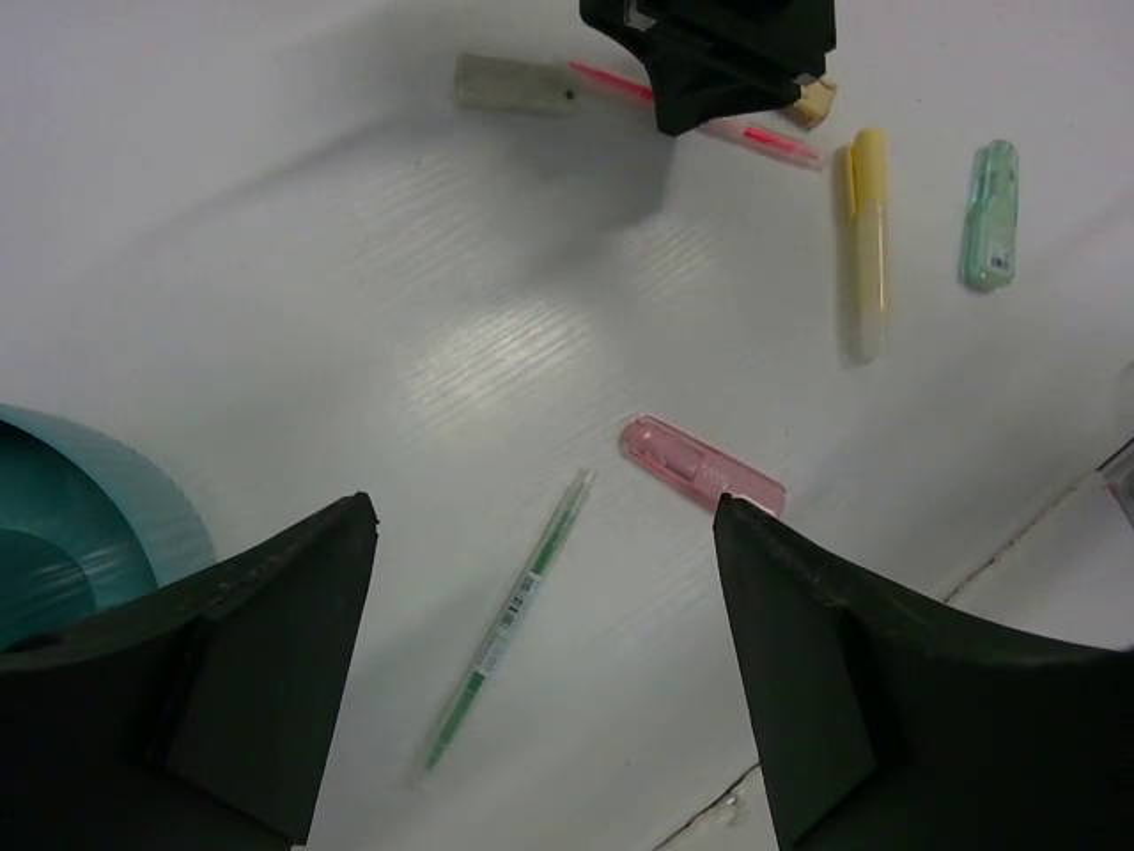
Question: Compute the depth of the thin green pen at (557, 530) in camera coordinates. In centimetres, please.
Answer: 31.6

Question: Compute the depth of the grey eraser in camera coordinates. In centimetres, please.
Answer: 31.9

Question: Compute the depth of the pink pen at (695, 468) in camera coordinates. In centimetres, please.
Answer: 32.8

Question: I'm curious how wide the grey eraser is. In centimetres, please.
Answer: 2.2

Question: What would a ruler say the grey eraser is, lengthwise? In centimetres, please.
Answer: 5.6

